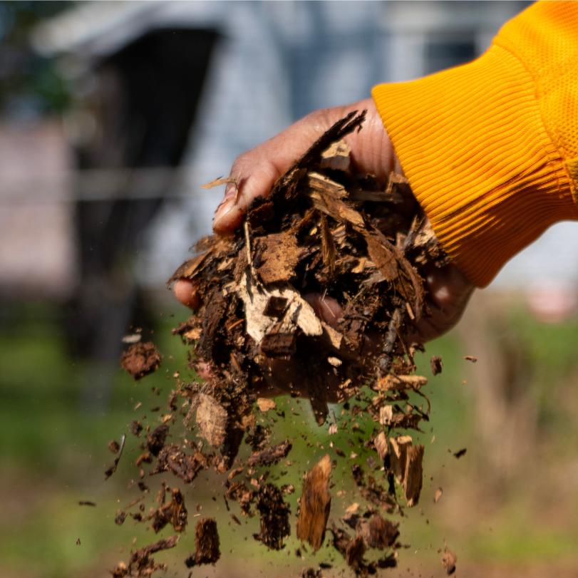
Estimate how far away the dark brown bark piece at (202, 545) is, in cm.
106.1
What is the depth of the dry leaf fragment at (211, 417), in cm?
101.9
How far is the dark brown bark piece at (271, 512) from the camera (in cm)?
104.3
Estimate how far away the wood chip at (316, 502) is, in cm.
103.1
